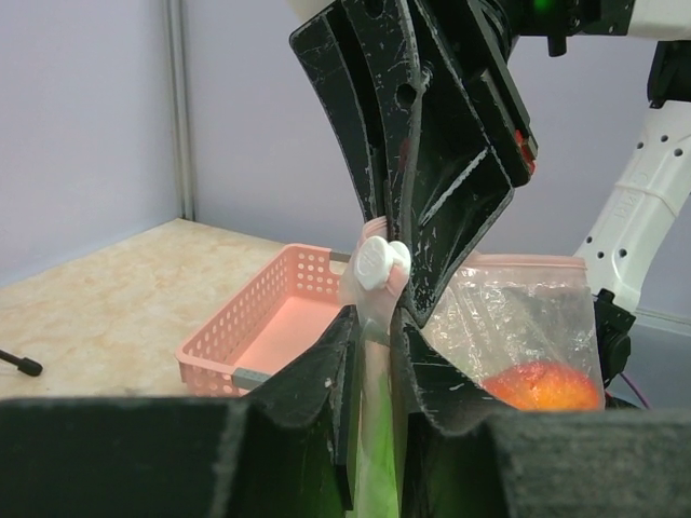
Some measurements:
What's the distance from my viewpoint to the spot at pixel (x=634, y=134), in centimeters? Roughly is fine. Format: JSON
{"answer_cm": 65}
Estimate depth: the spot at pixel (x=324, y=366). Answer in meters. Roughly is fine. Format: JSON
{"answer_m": 0.10}
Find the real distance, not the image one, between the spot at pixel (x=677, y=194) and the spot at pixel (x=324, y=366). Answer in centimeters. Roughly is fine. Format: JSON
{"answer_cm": 45}
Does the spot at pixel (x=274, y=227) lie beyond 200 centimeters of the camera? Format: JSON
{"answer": false}
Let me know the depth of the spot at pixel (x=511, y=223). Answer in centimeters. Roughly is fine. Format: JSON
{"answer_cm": 77}
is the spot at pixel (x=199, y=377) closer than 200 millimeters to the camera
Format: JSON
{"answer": false}
